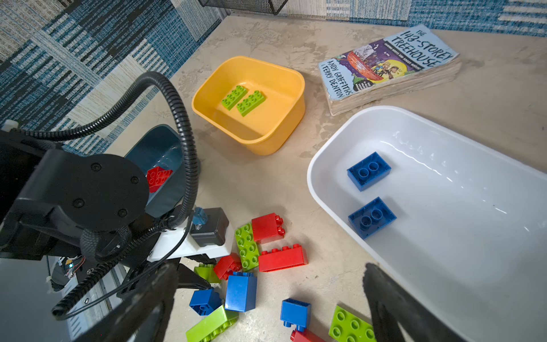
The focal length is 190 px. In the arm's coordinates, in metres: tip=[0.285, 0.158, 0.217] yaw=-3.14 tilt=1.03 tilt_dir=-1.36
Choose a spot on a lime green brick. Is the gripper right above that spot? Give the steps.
Lime green brick: at (350, 329)
Going straight down, the gripper lands at: (319, 287)
Offset right in the picture ≈ 0.032 m
Offset up in the picture ≈ -0.040 m
Picture right, in the arm's axes = (cos(yaw), sin(yaw)) = (cos(-3.14), sin(-3.14)) = (-1.000, -0.002)
Picture up, in the arm's axes = (-sin(yaw), cos(yaw)) = (0.002, -1.000)
Move = offset right × picture right + offset up × picture up = 0.032 × (-1.000, -0.002) + (-0.040) × (0.002, -1.000) = (-0.032, 0.040) m
New position = tip + move = (0.285, 0.158) + (-0.032, 0.040) = (0.253, 0.198) m
Length of the move = √((-0.032)² + 0.040²) = 0.051 m
Lined up (within 0.02 m)? 0.051 ≥ 0.02, so no
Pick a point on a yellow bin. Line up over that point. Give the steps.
Yellow bin: at (251, 127)
Going straight down, the gripper lands at: (319, 287)
Offset right in the picture ≈ -0.114 m
Offset up in the picture ≈ 0.292 m
Picture right, in the arm's axes = (cos(yaw), sin(yaw)) = (cos(-3.14), sin(-3.14)) = (-1.000, -0.002)
Picture up, in the arm's axes = (-sin(yaw), cos(yaw)) = (0.002, -1.000)
Move = offset right × picture right + offset up × picture up = -0.114 × (-1.000, -0.002) + 0.292 × (0.002, -1.000) = (0.115, -0.292) m
New position = tip + move = (0.285, 0.158) + (0.115, -0.292) = (0.400, -0.134) m
Length of the move = √(0.115² + (-0.292)²) = 0.314 m
Lined up already (within 0.02 m)? 0.314 ≥ 0.02, so no
